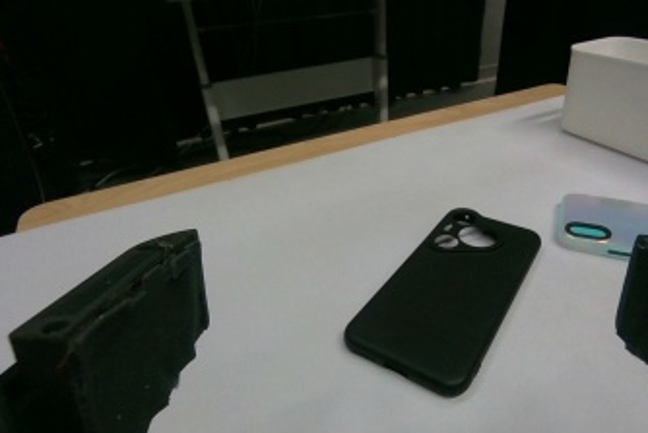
Q1. Would a finger opening of 1 inch be wide enough for the black phone case @ x=443, y=298? Return JSON.
A1. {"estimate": false}

Q2. Would the black phone case @ x=443, y=298 need to be nudged right or left to be horizontally centred in the image? Return JSON.
A2. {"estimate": "left"}

